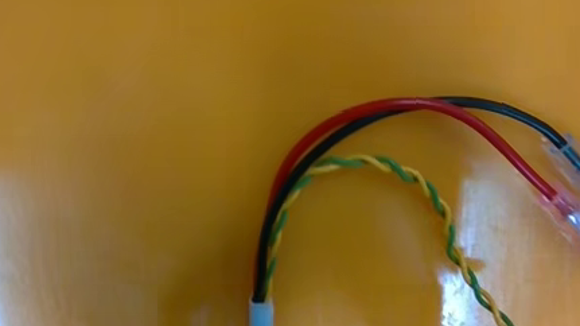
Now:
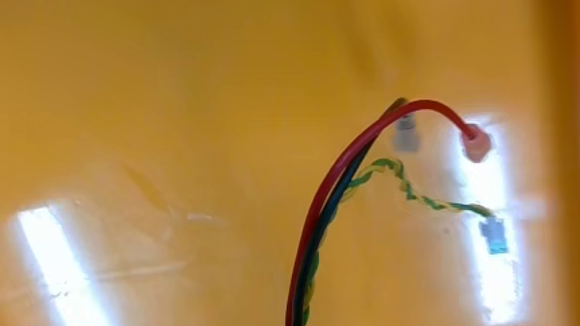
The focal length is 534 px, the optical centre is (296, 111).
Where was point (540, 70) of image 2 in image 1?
out of view
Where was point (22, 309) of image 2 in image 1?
out of view
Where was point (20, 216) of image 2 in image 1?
out of view
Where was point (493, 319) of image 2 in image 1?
out of view
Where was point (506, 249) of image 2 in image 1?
out of view
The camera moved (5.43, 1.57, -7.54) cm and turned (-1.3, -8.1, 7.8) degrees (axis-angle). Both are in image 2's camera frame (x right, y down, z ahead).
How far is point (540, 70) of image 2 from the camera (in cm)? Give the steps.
In image 1: out of view, so can't triangulate
Depth ≈ 16.2 cm
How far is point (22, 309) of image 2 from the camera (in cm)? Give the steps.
In image 1: out of view, so can't triangulate
Depth ≈ 20.8 cm
